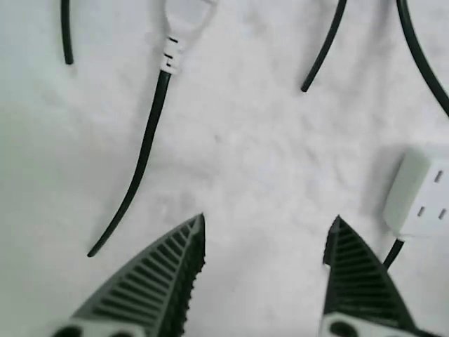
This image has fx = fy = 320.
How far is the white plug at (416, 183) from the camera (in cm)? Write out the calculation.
Real size ~ 4.8 cm
Opposite edges: (416, 148), (416, 236)
Size in the image = 236 - 148 = 88 px
Depth = focal length * real size / size in the image = 320 * 4.8 / 88 = 17.5 cm
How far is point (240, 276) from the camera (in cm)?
21.1
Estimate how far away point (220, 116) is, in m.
0.164
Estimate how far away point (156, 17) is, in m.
0.145
